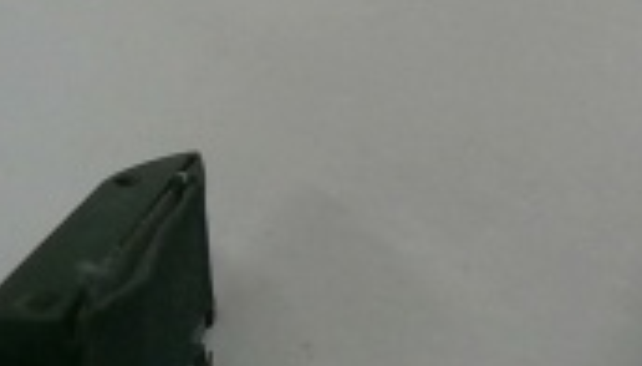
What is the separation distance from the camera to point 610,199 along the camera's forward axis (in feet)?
0.364

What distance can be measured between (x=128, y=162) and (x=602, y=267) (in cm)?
6.9

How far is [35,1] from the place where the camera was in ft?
0.453

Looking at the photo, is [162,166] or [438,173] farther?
[438,173]

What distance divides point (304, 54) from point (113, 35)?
0.031 meters

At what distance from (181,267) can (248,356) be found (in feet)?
0.092

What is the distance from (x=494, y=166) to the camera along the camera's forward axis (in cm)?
11.5

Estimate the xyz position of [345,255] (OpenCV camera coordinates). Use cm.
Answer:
(0.4, 1.0, 11.1)

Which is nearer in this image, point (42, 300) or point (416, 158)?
point (42, 300)

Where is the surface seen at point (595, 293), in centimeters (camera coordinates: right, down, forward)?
(3.7, 1.5, 10.5)

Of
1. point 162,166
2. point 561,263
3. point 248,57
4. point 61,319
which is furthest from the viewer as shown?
point 248,57

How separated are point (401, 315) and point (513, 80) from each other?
41 millimetres

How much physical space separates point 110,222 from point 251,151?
0.154 ft

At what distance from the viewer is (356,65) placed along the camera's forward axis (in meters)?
0.126

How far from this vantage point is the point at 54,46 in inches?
5.25

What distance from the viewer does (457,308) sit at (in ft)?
0.349

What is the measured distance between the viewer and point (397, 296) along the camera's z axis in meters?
0.108

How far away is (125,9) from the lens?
0.136 m

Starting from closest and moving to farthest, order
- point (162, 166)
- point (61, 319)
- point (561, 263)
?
1. point (61, 319)
2. point (162, 166)
3. point (561, 263)

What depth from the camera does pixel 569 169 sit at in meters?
0.114

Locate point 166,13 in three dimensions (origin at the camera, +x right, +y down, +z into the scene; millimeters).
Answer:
(-25, -28, 134)

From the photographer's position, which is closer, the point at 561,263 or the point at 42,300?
the point at 42,300

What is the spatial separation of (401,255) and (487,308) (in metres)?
0.014
